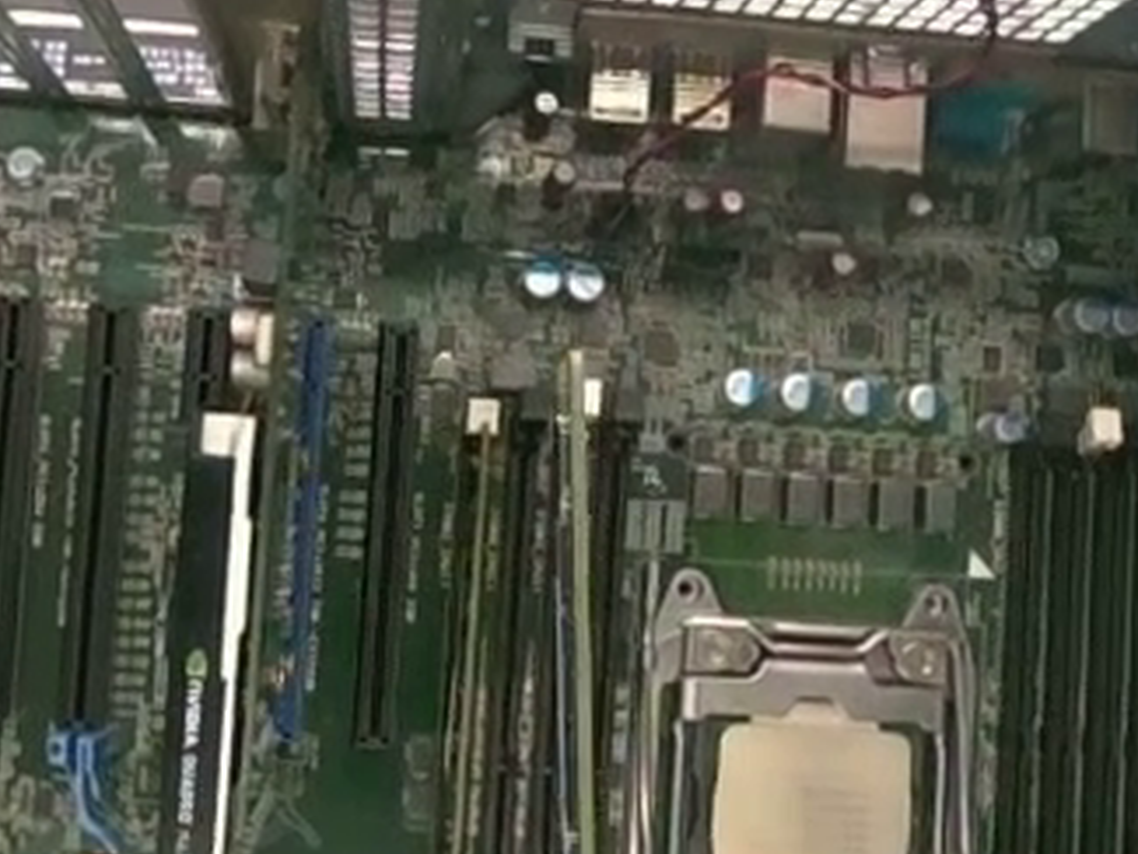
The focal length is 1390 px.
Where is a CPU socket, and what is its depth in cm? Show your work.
Pixel: (803, 761)
Endpoints: (653, 810), (971, 810)
Size in pixels = 971 − 653 = 318 px
Physical size ≈ 7.1 cm
Distance from the camera = focal length × physical size / size in pixels = 1390 × 7.1 / 318 = 31.0 cm
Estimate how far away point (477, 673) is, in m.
0.30
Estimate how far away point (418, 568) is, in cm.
30.2
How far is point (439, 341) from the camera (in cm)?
30.6
